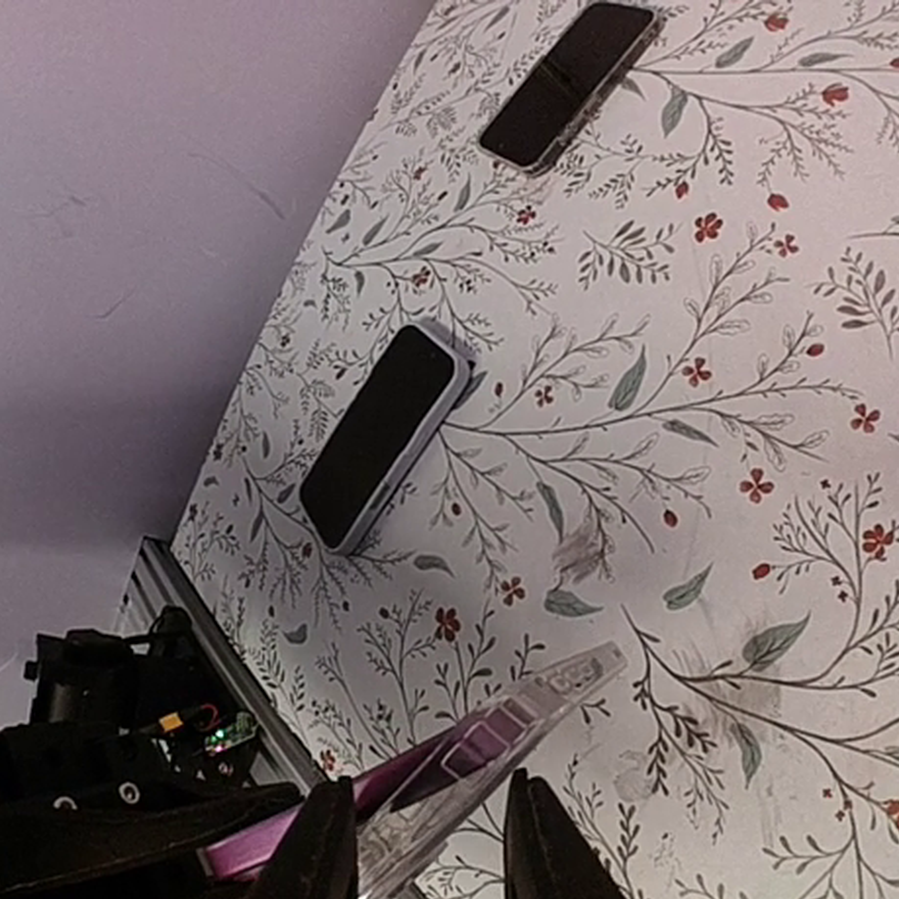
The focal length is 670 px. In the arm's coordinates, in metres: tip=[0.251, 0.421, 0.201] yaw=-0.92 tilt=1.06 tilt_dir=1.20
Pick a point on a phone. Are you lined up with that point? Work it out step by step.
Phone: pixel (422, 377)
Going straight down, the gripper lands at: (445, 806)
Error right in the picture ≈ -0.165 m
Error up in the picture ≈ 0.219 m
Picture right, in the arm's axes = (cos(yaw), sin(yaw)) = (cos(-0.92), sin(-0.92)) = (0.606, -0.796)
Picture up, in the arm's axes = (-sin(yaw), cos(yaw)) = (0.796, 0.606)
Move = error right · picture right + error up · picture up = -0.165 · (0.606, -0.796) + 0.219 · (0.796, 0.606) = (0.074, 0.264) m
Target = tip + move = (0.251, 0.421) + (0.074, 0.264) = (0.325, 0.685) m
Distance to move = √(0.074² + 0.264²) = 0.274 m
Lined up (within 0.02 m)? 0.274 ≥ 0.02, so no
